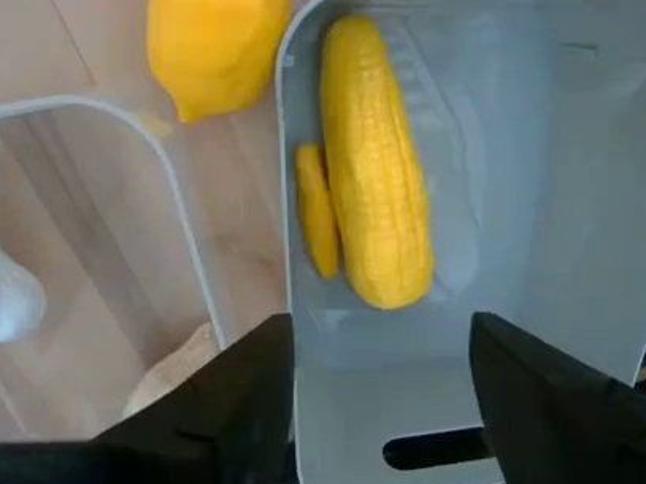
- Distance (the spot at pixel (281,5), the spot at pixel (545,13)) (centimetres): 10.9
- the spot at pixel (562,335) depth (centimetres): 23.7
- camera-to-spot at pixel (281,5) distance (centimetres): 16.7
- farther one between the spot at pixel (511,96) and the spot at pixel (370,311): spot at pixel (370,311)
- deeper object, the spot at pixel (548,267) vs the spot at pixel (545,13): spot at pixel (548,267)
- depth at the spot at pixel (116,261) (centimetres): 23.3
- the spot at pixel (370,311) → the spot at pixel (511,96) length (centimetres): 12.2
